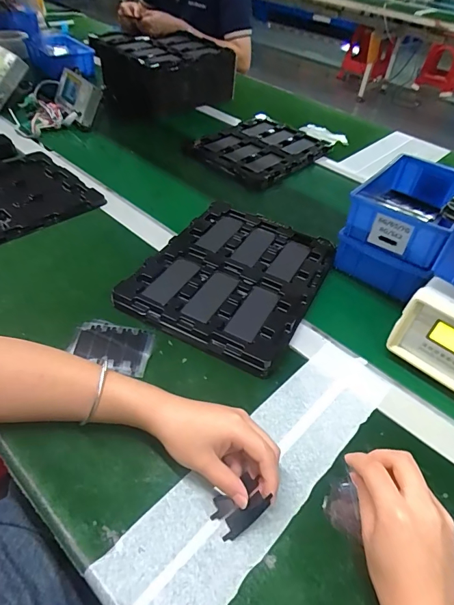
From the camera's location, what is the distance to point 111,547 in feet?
1.015

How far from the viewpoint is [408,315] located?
434 mm

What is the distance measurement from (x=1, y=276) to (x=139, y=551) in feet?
1.290

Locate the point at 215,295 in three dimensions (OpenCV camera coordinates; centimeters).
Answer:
(-1.5, -0.9, 49.5)

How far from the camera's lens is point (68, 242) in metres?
0.585

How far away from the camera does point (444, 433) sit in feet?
1.355

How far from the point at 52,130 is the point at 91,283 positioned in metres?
0.518

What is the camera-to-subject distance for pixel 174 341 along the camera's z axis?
464 mm

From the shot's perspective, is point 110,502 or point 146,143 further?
point 146,143

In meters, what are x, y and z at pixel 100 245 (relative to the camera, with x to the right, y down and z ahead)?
(-0.188, -0.085, 0.580)

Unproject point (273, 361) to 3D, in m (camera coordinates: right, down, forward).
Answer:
(0.053, 0.067, 0.439)

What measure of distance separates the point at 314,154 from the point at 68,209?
0.541 metres

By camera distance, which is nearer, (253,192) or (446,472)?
(446,472)

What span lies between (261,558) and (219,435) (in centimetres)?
10.2

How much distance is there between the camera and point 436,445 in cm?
40.0

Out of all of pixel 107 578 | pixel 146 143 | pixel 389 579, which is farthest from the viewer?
pixel 146 143

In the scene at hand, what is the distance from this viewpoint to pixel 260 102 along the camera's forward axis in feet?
3.868

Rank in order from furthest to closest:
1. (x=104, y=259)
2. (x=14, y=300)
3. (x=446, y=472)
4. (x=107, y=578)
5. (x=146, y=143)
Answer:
(x=146, y=143) → (x=104, y=259) → (x=14, y=300) → (x=446, y=472) → (x=107, y=578)

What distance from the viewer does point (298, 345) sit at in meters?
0.476

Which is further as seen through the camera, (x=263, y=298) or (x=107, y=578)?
(x=263, y=298)

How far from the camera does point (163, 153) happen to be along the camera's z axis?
950 mm

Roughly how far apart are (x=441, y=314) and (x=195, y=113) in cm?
84.4

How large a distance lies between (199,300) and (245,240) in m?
0.158
